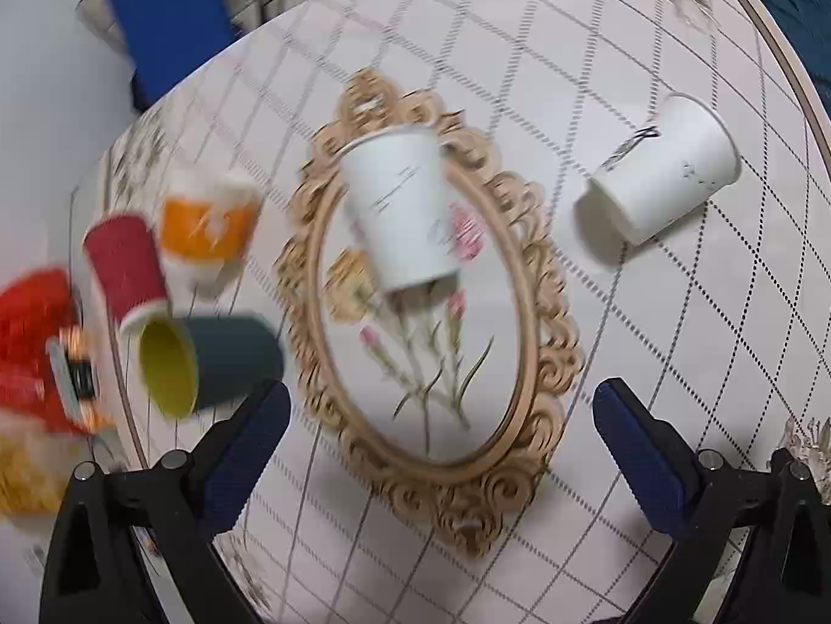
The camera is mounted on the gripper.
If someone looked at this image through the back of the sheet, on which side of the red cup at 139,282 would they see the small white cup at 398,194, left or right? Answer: Left
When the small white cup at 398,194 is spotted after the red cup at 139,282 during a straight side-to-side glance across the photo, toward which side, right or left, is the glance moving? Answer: Right
